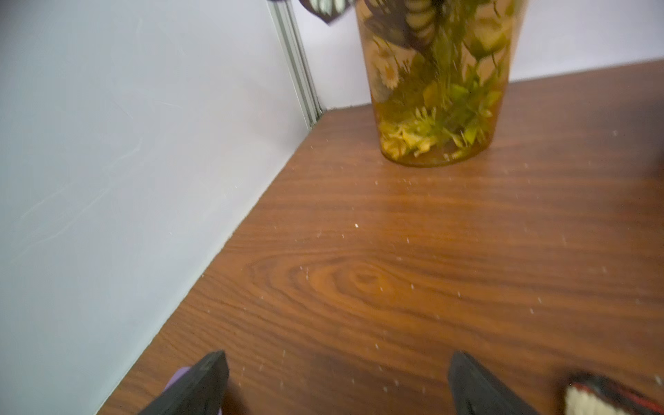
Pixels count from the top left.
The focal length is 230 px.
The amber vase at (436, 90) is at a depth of 23.8 cm.
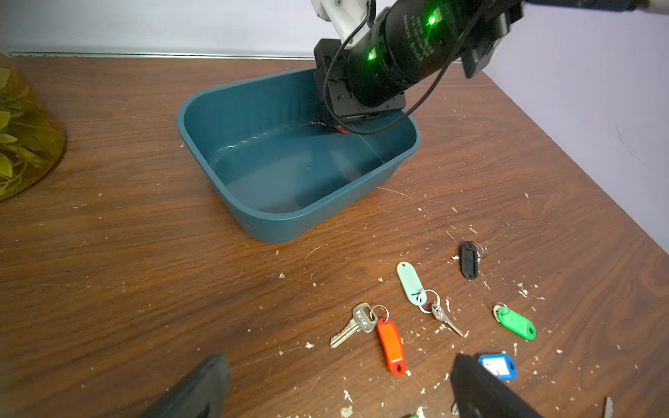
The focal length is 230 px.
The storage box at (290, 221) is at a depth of 19.7 cm.
